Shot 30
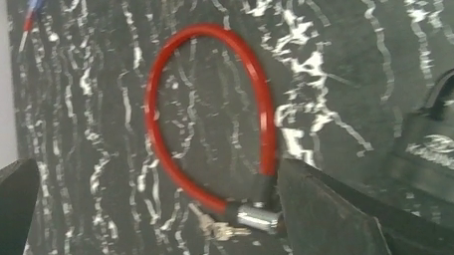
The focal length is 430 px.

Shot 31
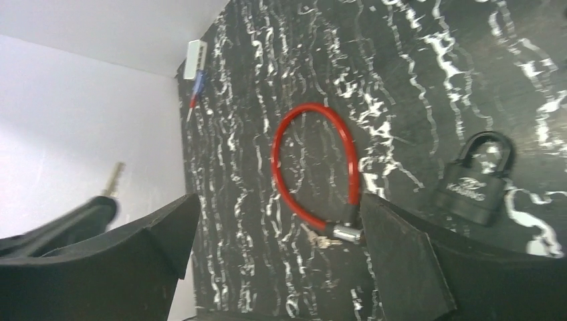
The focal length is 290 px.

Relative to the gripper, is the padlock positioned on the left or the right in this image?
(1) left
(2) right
(2)
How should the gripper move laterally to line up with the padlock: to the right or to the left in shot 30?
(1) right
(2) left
(1)
